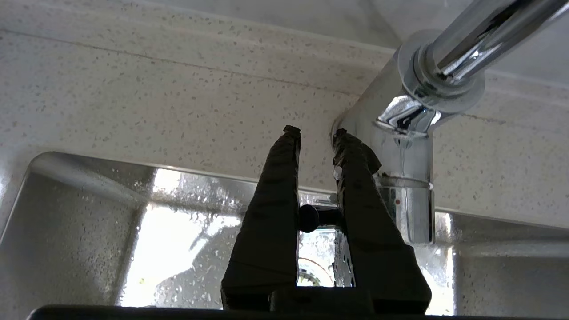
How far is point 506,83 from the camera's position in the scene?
23.1 cm

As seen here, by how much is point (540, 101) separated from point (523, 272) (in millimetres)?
217

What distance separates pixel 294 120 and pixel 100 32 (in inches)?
6.47

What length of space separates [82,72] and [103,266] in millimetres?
221

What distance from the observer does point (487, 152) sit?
25.4cm

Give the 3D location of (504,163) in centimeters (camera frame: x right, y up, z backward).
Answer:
(19.2, 0.1, -25.3)

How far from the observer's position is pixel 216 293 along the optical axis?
40.9cm

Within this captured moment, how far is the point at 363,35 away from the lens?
0.675 ft

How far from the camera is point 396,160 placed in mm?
161

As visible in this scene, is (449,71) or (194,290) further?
(194,290)

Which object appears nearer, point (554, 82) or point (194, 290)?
point (554, 82)

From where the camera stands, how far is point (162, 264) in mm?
411

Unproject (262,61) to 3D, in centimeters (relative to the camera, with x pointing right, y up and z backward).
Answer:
(-1.7, 8.0, -22.4)

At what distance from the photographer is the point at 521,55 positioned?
0.209m

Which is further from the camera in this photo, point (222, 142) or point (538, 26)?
point (222, 142)

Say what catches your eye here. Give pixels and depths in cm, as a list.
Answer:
- faucet (449,67): 12.6 cm

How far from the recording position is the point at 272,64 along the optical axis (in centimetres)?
22.6

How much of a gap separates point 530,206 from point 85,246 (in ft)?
1.371
